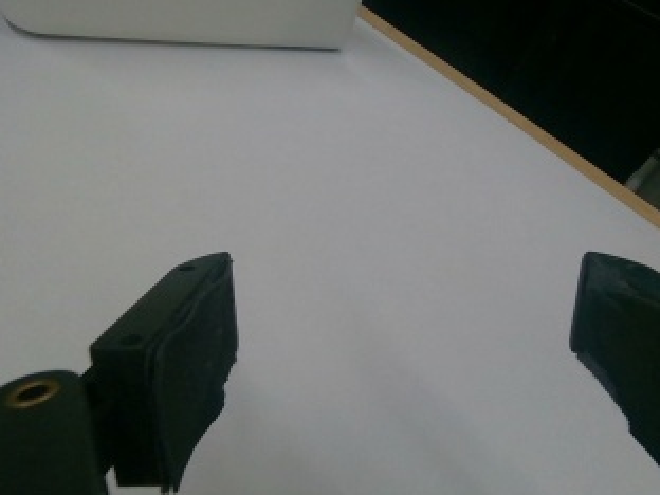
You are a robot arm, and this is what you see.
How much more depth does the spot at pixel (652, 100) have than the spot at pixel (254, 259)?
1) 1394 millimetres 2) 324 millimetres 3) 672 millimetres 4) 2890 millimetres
1)
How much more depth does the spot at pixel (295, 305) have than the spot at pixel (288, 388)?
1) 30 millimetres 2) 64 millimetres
1)
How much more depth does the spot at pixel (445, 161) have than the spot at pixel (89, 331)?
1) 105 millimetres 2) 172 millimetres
2)
